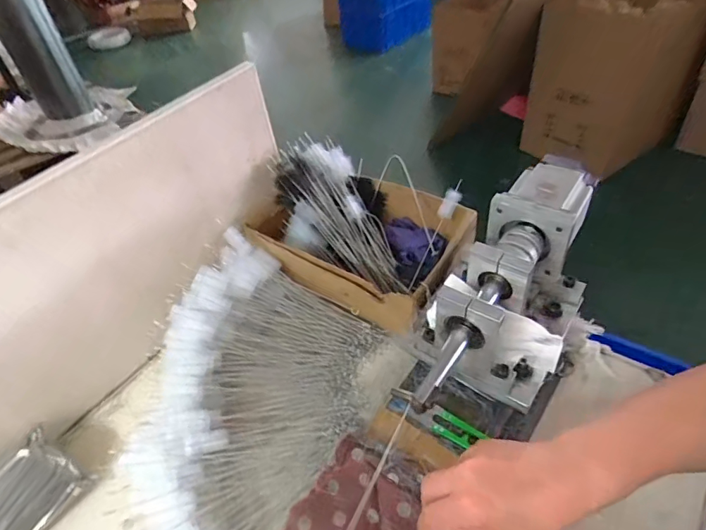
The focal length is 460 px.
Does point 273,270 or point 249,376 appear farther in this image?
point 273,270

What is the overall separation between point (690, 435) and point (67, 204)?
57.6 centimetres

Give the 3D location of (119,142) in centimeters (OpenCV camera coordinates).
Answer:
(-24.7, -13.0, 48.5)

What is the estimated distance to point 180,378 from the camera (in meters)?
0.520

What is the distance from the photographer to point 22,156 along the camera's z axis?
7.685ft

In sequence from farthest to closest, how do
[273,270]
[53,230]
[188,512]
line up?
[273,270] → [53,230] → [188,512]

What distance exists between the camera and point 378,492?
0.408 metres

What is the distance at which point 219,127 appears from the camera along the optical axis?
591 mm

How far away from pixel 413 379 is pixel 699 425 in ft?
0.837

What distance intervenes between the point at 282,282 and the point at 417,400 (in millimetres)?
288

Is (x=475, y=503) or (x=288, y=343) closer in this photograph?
(x=475, y=503)

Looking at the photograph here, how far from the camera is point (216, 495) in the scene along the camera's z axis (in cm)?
44.3

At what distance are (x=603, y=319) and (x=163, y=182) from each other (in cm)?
232.4

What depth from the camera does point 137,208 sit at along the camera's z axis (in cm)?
51.8

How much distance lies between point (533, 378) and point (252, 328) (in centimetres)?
33.2

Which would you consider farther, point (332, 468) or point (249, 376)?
point (249, 376)

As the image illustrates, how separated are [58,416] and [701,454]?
0.632 metres

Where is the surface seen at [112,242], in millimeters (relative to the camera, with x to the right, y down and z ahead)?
(-267, -26, 511)

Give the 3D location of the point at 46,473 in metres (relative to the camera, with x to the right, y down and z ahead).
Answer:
(-0.314, 0.213, 0.473)

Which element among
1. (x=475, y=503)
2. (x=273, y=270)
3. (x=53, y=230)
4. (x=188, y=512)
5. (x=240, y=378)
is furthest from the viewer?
(x=273, y=270)

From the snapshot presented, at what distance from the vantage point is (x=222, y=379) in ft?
1.747

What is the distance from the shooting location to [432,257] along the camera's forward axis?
62.0cm

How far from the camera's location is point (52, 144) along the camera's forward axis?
93.68 inches
